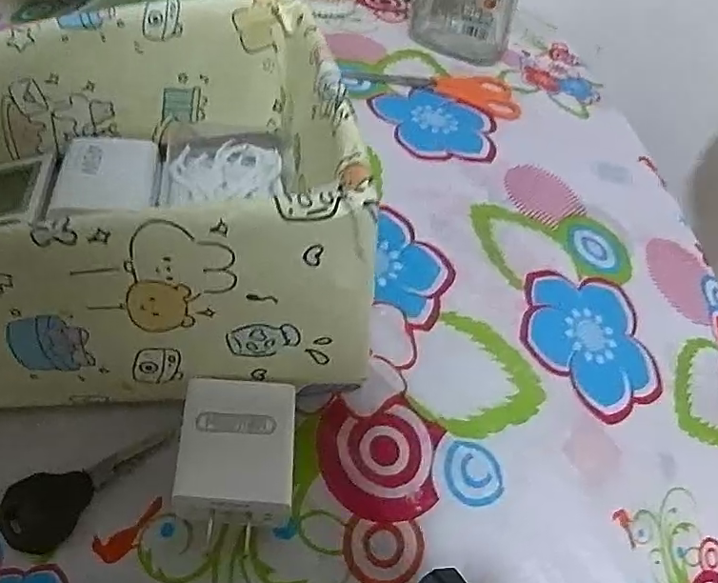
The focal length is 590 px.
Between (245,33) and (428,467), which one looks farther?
(245,33)

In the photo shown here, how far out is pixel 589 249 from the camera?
0.319 meters

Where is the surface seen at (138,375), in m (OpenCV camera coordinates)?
(-0.077, 0.029, 0.192)

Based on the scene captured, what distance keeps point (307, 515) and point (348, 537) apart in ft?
0.056

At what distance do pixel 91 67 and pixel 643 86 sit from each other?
619 mm

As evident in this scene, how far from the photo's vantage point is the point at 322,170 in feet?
0.656

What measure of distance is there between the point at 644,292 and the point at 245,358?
9.17 inches

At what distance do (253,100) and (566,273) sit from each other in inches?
7.10

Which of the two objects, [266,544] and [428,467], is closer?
[266,544]

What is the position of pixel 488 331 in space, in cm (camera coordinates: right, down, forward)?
(6.0, 1.6, 26.6)

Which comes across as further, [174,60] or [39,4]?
[39,4]

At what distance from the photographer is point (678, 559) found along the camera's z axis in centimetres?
21.0

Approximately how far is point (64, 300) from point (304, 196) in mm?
76

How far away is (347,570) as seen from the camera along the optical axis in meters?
0.188

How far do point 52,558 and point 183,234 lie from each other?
0.415 ft

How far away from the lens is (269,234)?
15.4 centimetres

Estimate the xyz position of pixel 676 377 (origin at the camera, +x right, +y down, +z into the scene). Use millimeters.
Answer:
(169, 34, 273)

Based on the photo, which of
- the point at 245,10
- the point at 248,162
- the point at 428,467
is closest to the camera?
the point at 428,467

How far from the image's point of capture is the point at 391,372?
0.242 metres

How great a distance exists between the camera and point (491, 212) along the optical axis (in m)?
0.322

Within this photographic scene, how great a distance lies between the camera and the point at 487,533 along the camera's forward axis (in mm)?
205

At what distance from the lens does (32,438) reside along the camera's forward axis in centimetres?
19.7

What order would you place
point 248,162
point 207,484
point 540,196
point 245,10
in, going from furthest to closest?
point 540,196 > point 248,162 > point 245,10 > point 207,484
